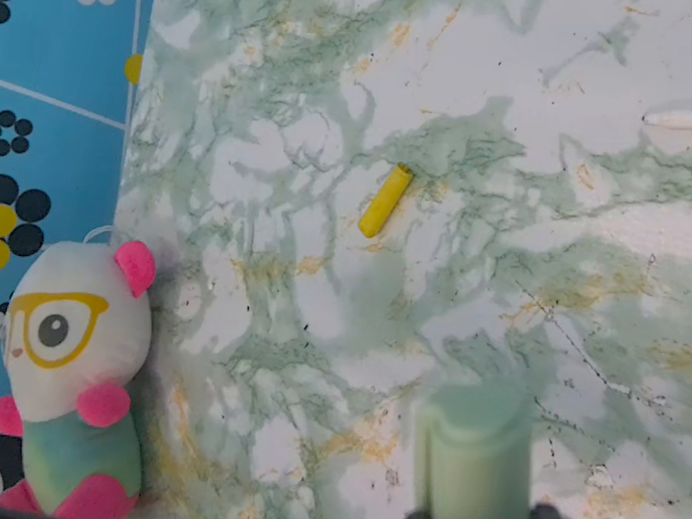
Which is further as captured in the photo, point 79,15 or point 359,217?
point 79,15

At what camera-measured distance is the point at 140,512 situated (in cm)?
53.4

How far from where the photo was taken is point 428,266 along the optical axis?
1.134 feet

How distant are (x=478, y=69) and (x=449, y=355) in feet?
0.444

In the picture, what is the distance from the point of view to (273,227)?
1.443ft

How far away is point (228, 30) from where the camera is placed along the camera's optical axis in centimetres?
49.2

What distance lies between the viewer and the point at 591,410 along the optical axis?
0.915 feet

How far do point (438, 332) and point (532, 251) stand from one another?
0.216 ft

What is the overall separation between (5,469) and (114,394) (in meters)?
0.245

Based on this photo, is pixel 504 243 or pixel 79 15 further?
pixel 79 15

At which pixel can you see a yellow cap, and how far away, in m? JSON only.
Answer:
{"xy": [384, 199], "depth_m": 0.359}

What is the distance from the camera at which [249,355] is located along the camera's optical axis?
45.1 centimetres

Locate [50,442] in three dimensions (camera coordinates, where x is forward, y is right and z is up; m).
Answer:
(0.500, -0.190, -0.109)

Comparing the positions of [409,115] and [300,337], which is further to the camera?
[300,337]

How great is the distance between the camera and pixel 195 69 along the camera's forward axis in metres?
0.522

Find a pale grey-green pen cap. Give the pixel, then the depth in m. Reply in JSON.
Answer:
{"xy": [472, 455], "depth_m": 0.088}

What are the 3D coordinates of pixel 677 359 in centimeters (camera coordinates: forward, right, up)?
(25.2, 13.2, -3.6)

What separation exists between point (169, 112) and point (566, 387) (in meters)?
0.383

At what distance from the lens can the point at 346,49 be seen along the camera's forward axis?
398 millimetres
